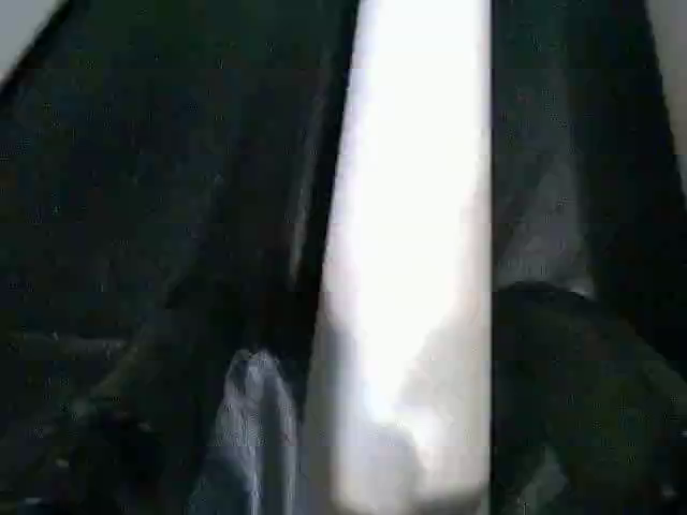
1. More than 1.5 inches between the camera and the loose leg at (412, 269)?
yes
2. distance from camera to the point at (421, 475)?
~2.9 inches
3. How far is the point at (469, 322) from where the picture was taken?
~3.1 inches
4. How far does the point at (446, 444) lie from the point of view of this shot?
~2.9 inches
